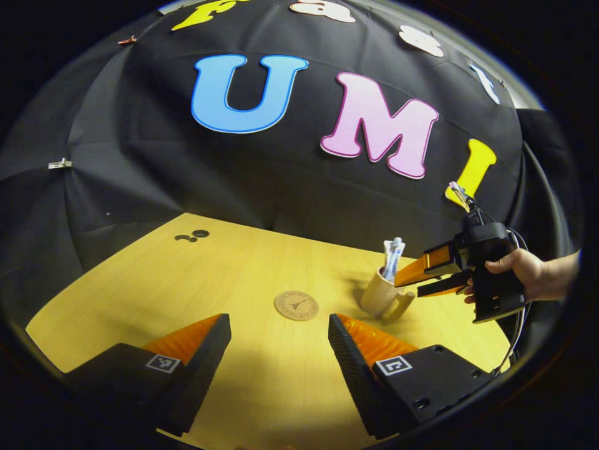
**So how far is the coaster located at 296,305 from the spot at 365,269? Reply in plain English.**
Around 29.0 cm, point to point.

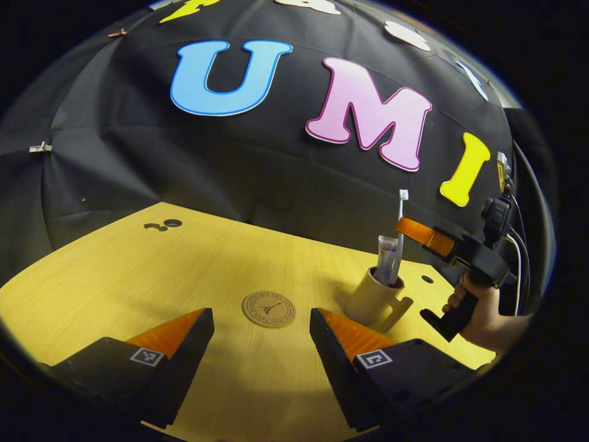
**So how far is the desktop located at 167,276 from the coaster located at 268,309? Reply in plain English.**
Around 18.2 cm, point to point.

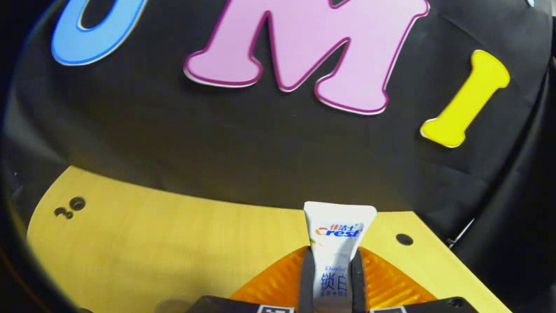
**So how far is the white toothpaste tube located at 336,251 from the spot at 172,103? Reply in plain English.**
Around 35.0 cm, point to point.

